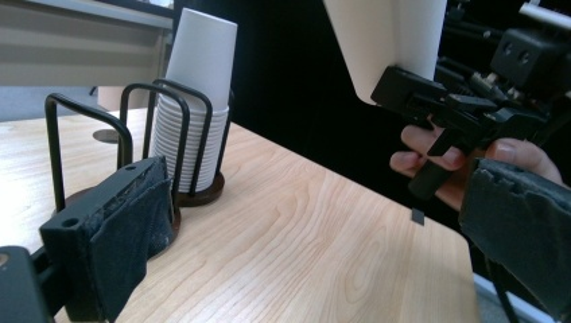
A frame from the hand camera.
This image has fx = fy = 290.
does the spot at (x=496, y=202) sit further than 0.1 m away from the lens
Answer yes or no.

No

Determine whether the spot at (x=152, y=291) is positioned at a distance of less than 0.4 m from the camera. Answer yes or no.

Yes

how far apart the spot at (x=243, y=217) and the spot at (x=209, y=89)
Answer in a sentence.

It comes to 0.151 m.

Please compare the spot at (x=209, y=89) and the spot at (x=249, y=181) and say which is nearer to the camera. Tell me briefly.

Looks like the spot at (x=209, y=89).

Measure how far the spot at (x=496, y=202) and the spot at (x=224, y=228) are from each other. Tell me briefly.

Estimated: 0.281 m.

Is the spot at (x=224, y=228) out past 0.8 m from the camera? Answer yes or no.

No

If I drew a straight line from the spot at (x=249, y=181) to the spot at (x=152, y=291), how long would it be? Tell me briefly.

Straight line: 0.221 m.

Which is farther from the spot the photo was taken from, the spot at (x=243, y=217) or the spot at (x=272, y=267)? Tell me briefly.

Looks like the spot at (x=243, y=217).

